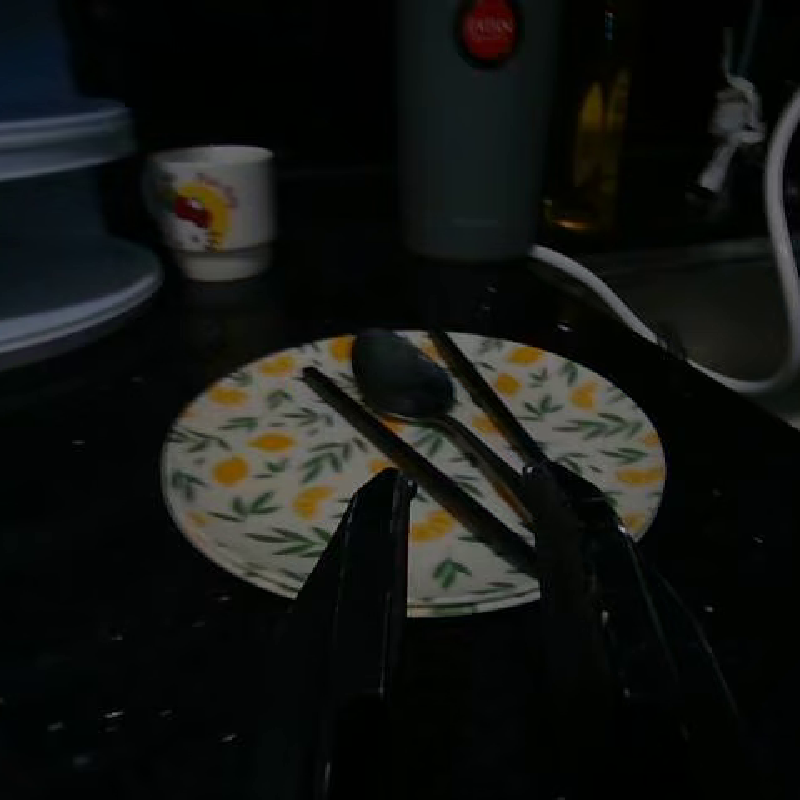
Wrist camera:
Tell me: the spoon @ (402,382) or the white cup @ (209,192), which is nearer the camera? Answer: The nearer one is the spoon.
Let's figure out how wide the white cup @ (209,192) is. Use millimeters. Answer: About 80mm.
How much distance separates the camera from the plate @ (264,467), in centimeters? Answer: Estimated at 26.0cm.
